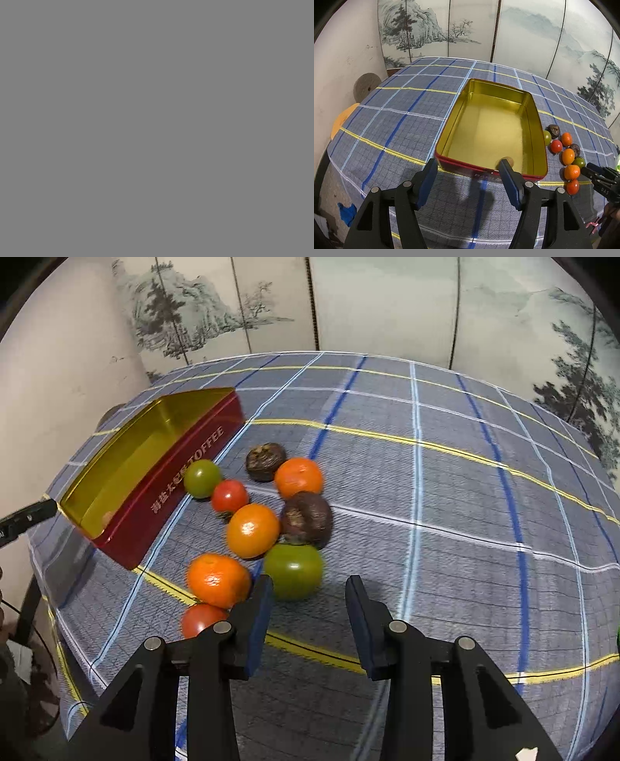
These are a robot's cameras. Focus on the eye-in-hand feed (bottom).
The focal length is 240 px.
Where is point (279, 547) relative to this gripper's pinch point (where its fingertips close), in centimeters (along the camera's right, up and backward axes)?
(-1.7, 2.1, -0.9)

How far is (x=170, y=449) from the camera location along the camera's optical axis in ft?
0.608

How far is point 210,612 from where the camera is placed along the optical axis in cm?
12.2

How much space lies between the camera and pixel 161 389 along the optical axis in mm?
487

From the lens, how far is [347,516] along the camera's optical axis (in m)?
0.183

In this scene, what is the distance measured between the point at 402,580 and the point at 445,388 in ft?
1.205

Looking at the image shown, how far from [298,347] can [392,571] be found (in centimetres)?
97.7

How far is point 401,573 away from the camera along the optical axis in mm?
151

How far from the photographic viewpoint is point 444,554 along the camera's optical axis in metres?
0.154

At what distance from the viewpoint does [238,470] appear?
229 mm

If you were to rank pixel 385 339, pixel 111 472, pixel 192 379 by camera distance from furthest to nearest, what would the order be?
pixel 385 339, pixel 192 379, pixel 111 472

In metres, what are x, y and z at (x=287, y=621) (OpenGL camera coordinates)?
(-0.012, -0.064, -0.140)

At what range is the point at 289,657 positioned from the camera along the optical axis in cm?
12.7

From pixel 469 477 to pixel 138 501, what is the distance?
12.06 inches

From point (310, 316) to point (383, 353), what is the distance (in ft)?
1.002

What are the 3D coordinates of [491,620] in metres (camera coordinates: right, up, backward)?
(0.129, -0.070, -0.118)

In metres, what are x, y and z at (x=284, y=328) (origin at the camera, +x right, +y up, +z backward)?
(-0.098, 0.799, -0.751)

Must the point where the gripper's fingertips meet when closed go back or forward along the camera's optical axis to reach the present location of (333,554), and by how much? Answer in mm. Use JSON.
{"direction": "forward", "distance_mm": 37}

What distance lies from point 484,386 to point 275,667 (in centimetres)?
58.6

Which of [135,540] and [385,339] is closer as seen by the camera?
[135,540]

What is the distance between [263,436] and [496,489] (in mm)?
261

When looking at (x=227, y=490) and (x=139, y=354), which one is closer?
(x=227, y=490)

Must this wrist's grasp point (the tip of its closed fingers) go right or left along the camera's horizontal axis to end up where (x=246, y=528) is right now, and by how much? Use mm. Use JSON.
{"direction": "left", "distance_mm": 41}

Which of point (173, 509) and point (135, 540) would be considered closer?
point (135, 540)

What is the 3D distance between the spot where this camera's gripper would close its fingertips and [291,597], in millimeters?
13

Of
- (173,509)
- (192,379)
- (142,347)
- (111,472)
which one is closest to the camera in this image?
(173,509)

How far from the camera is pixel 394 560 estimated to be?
0.157m
